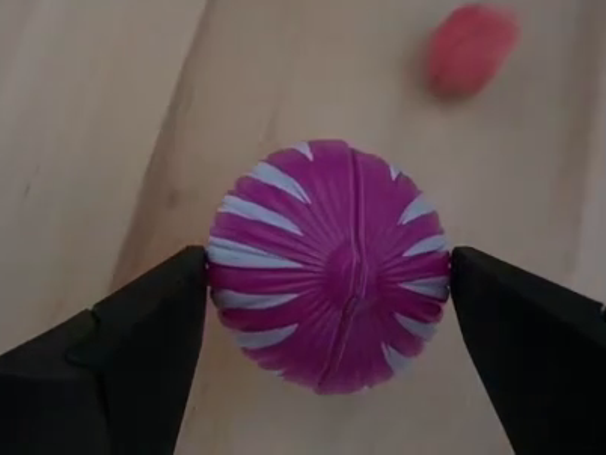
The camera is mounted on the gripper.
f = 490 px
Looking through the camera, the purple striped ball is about 3.8 inches away.
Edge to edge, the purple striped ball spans 2.0 inches.
